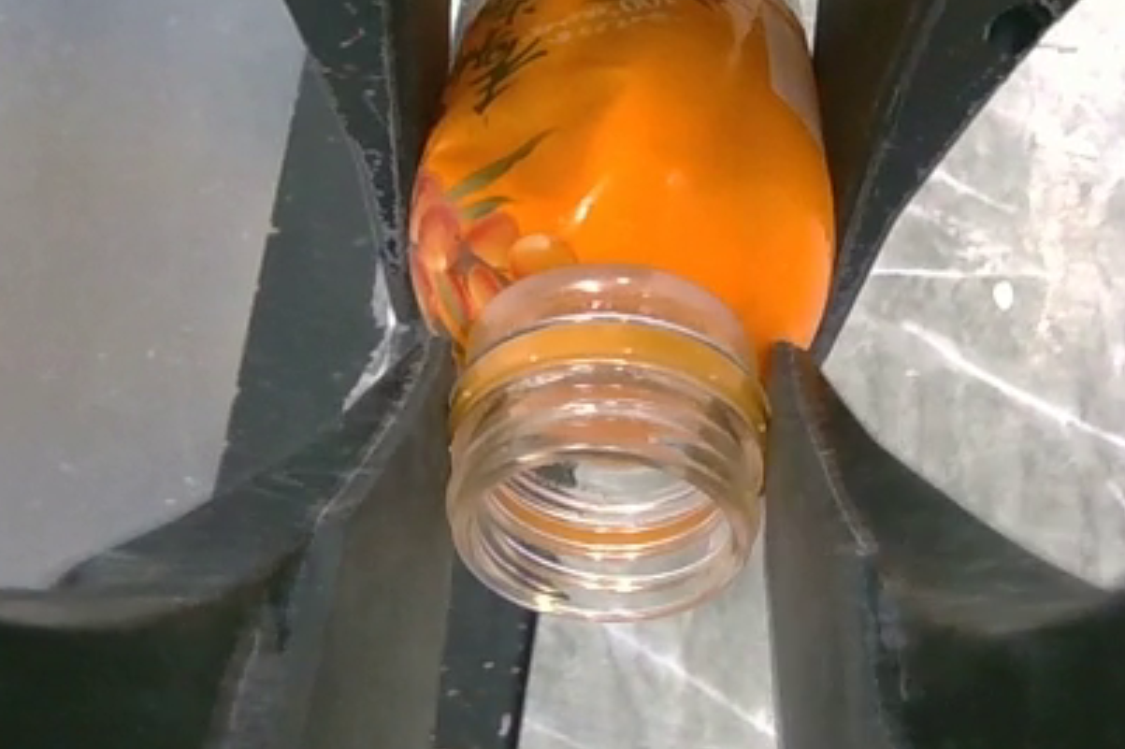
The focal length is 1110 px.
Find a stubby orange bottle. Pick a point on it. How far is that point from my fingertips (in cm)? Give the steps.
Where the fingertips would meet: at (612, 372), depth ≈ 14.9 cm
Stubby orange bottle: at (621, 197), depth ≈ 13.9 cm
Ahead = object depth − fingertip depth = 13.9 − 14.9 = -1.0 cm
Right of the fingertips ≈ 0.1 cm
Down from the fingertips ≈ -2.3 cm
Straight-line distance = √(ahead² + right² + down²) = √((-1.0)² + 0.1² + (-2.3)²) = 2.5 cm
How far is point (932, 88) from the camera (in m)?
0.14
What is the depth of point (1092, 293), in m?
0.34
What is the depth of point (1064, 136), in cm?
35.7
